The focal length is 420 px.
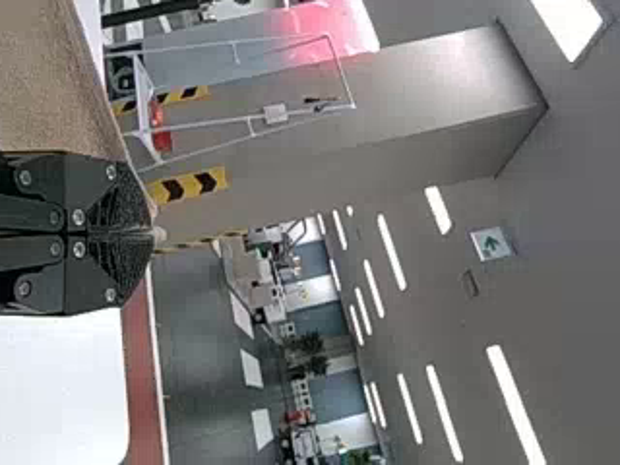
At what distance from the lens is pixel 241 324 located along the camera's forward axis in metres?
7.16

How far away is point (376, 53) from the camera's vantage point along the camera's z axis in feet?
8.70

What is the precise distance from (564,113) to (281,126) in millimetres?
1559

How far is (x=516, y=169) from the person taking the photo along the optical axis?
289.5 cm

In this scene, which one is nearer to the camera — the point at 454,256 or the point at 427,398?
the point at 454,256

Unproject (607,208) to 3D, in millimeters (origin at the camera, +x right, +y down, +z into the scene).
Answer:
(1518, -124, 2197)

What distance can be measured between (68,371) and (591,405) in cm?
318.7

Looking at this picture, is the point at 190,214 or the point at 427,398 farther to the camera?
the point at 427,398

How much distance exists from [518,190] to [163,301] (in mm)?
2772

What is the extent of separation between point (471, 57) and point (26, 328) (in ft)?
9.19

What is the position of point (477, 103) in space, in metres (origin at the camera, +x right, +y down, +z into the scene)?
(0.965, -0.745, 2.458)

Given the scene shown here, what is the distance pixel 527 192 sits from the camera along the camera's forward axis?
284.4 cm

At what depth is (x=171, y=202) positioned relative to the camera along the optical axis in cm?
243.1

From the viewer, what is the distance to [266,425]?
24.118 ft

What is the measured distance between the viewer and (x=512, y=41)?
2.63 meters

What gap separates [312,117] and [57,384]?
2.22m

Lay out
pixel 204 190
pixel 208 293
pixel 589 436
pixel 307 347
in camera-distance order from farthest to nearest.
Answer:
pixel 307 347
pixel 208 293
pixel 589 436
pixel 204 190

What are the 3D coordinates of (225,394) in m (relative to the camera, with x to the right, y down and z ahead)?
(-0.966, 1.844, 4.751)

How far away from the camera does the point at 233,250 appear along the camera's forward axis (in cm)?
736.3

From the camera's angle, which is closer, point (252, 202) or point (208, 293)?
point (252, 202)

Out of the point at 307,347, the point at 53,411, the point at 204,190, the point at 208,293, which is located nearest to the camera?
the point at 53,411

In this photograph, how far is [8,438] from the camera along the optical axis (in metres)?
0.32

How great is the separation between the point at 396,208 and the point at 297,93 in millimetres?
3787
